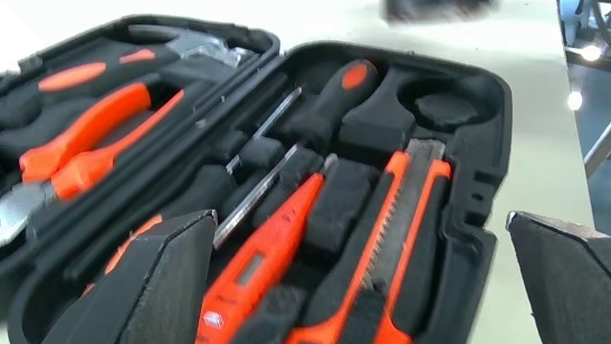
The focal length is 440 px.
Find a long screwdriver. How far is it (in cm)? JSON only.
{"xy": [259, 264], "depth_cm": 16.7}
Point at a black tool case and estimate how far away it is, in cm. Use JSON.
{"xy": [454, 104], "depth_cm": 25.9}
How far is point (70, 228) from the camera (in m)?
0.173
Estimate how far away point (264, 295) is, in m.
0.160
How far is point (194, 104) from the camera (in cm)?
24.0
